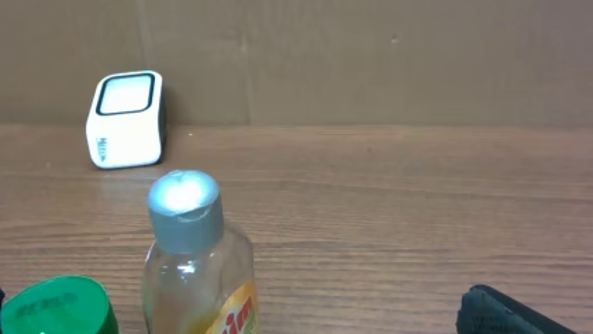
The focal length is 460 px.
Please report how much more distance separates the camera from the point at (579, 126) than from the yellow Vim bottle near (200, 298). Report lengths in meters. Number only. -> 0.401
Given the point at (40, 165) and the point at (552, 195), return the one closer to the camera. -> point at (552, 195)
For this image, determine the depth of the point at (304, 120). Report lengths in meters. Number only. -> 0.641
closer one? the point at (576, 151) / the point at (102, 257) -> point at (102, 257)
